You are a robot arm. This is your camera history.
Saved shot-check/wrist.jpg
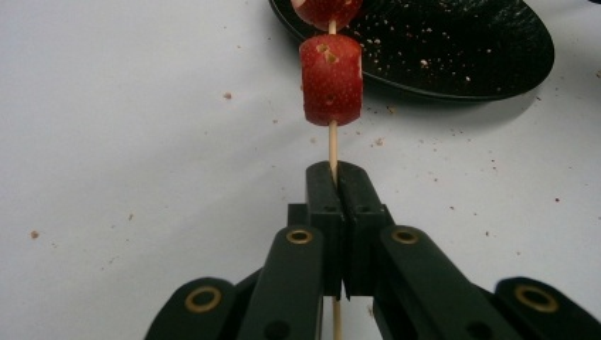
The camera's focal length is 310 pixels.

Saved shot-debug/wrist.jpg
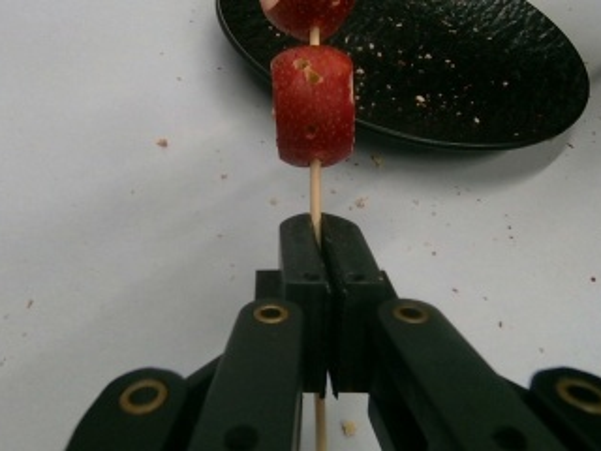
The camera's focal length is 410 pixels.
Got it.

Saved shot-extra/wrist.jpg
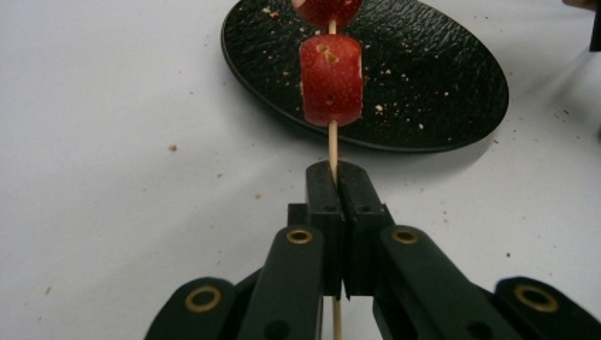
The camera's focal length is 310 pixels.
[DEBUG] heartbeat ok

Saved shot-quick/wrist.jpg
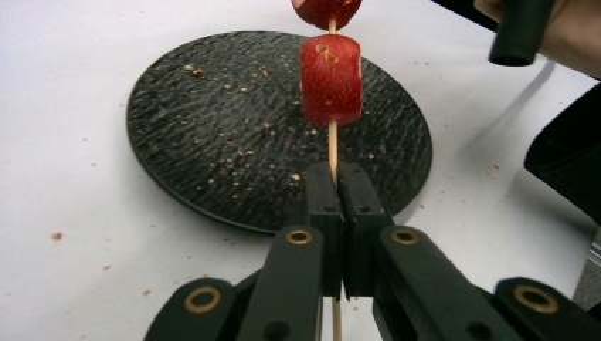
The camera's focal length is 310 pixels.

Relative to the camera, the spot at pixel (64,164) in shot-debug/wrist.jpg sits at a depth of 16.0 cm.
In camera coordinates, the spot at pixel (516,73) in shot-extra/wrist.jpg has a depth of 27.5 cm.
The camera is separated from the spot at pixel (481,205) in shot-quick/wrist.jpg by 21.9 cm.
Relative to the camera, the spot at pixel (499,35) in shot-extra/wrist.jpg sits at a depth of 31.9 cm.
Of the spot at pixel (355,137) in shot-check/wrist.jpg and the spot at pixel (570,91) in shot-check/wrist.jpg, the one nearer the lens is the spot at pixel (355,137) in shot-check/wrist.jpg.
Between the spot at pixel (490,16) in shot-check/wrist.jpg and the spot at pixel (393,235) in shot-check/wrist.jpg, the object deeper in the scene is the spot at pixel (490,16) in shot-check/wrist.jpg.
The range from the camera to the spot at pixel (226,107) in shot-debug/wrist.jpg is 19.7 cm.
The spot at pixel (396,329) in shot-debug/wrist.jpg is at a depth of 6.9 cm.
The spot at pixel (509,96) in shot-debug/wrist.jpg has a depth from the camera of 22.2 cm.
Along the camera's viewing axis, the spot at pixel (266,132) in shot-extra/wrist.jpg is 18.9 cm out.
